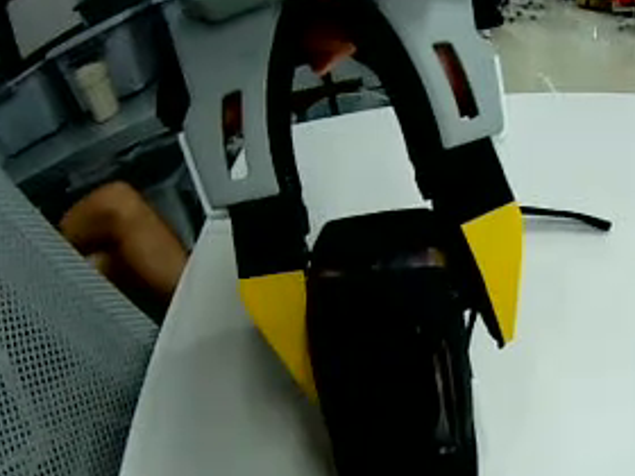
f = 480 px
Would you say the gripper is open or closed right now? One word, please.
Open
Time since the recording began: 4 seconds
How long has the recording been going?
4 seconds
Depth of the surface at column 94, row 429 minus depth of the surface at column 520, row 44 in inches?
-125.0 inches
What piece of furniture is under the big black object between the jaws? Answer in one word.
Table
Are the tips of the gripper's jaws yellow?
Yes, both of the jaw tips are yellow.
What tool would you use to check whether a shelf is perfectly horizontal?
A spirit level
